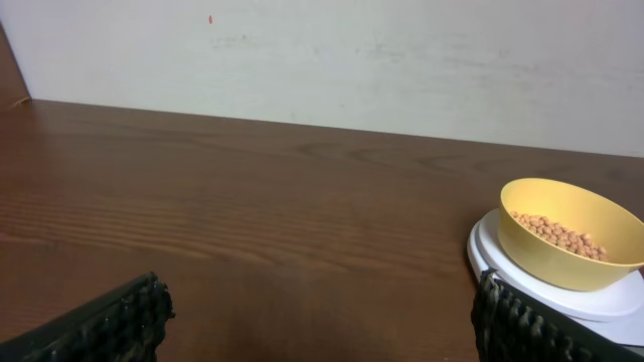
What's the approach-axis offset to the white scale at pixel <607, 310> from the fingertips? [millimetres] 120 mm.
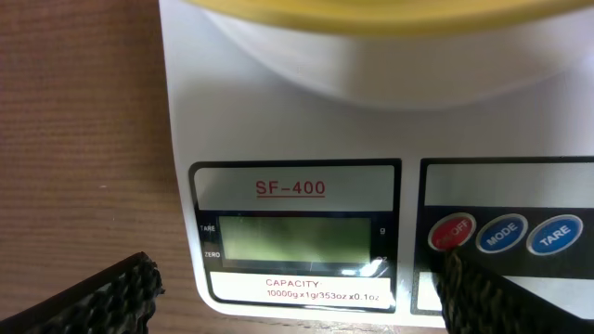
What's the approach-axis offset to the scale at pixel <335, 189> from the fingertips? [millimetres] 12 mm.
